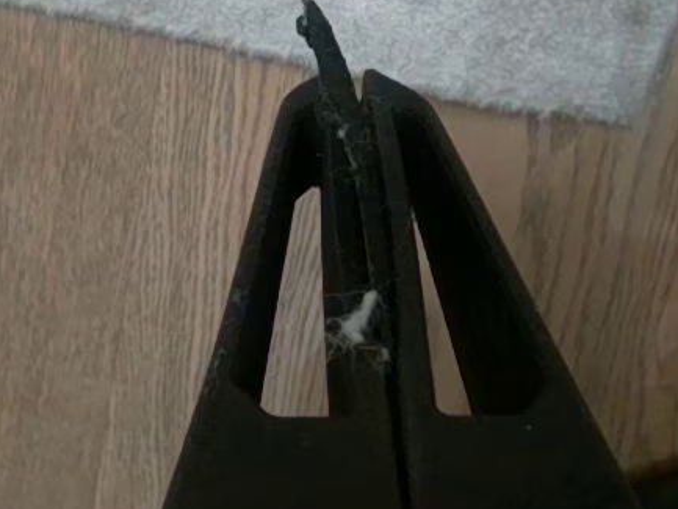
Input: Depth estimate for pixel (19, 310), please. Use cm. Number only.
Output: 55.2
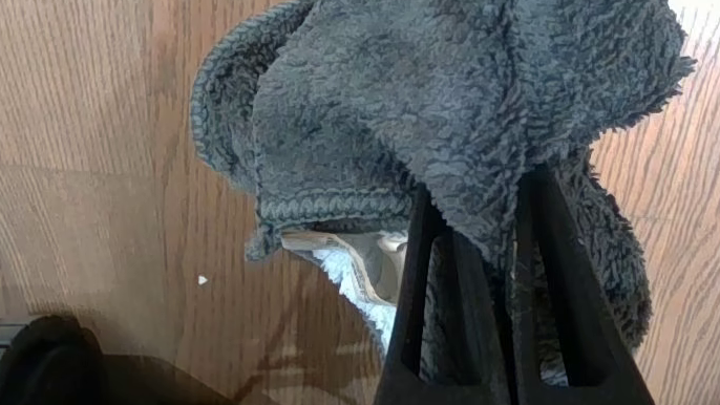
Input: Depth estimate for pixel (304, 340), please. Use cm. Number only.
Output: 55.8
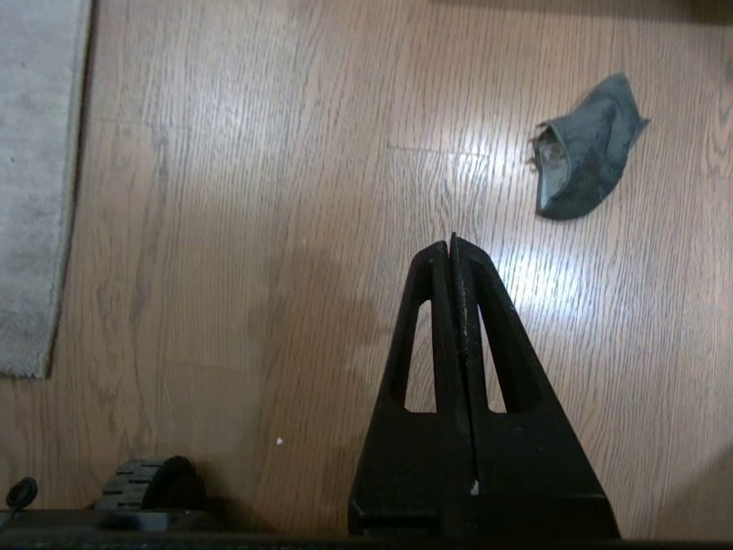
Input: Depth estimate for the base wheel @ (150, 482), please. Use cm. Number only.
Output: 53.8
